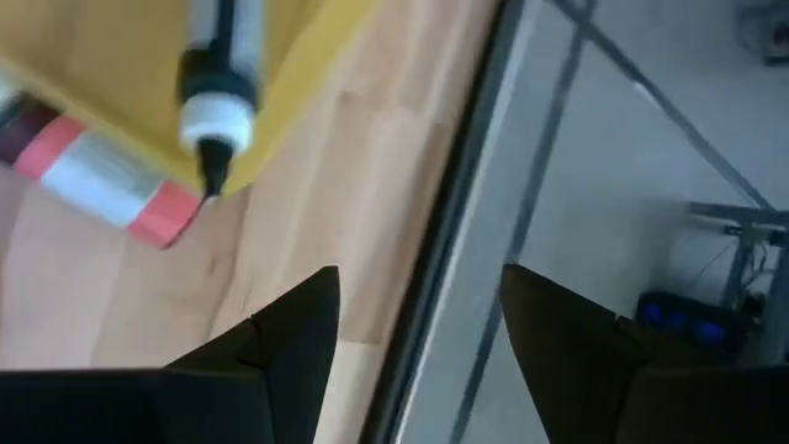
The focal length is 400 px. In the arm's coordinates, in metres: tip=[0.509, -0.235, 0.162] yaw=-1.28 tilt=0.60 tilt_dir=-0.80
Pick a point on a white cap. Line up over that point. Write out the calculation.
White cap: pixel (217, 115)
Spot straight below the gripper: (272, 225)
Offset right in the image: about -0.039 m
Offset up in the image: about 0.054 m
Image right, in the arm's axes = (cos(yaw), sin(yaw)) = (cos(-1.28), sin(-1.28)) = (0.287, -0.958)
Image up, in the arm's axes = (-sin(yaw), cos(yaw)) = (0.958, 0.287)
Move = offset right * image right + offset up * image up = -0.039 * (0.287, -0.958) + 0.054 * (0.958, 0.287) = (0.041, 0.053) m
Goal = tip + move = (0.509, -0.235) + (0.041, 0.053) = (0.550, -0.182) m
Distance to move = sqrt(0.041^2 + 0.053^2) = 0.067 m
Already lined up (within 0.02 m)? 0.067 >= 0.02, so no
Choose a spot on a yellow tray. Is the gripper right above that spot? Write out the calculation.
Yellow tray: pixel (89, 49)
Spot straight below the gripper: (272, 225)
Offset right in the image: about -0.087 m
Offset up in the image: about 0.090 m
Image right, in the arm's axes = (cos(yaw), sin(yaw)) = (cos(-1.28), sin(-1.28)) = (0.287, -0.958)
Image up, in the arm's axes = (-sin(yaw), cos(yaw)) = (0.958, 0.287)
Move = offset right * image right + offset up * image up = -0.087 * (0.287, -0.958) + 0.090 * (0.958, 0.287) = (0.061, 0.109) m
Goal = tip + move = (0.509, -0.235) + (0.061, 0.109) = (0.570, -0.126) m
Distance to move = sqrt(0.061^2 + 0.109^2) = 0.125 m
Lined up (within 0.02 m)? 0.125 >= 0.02, so no
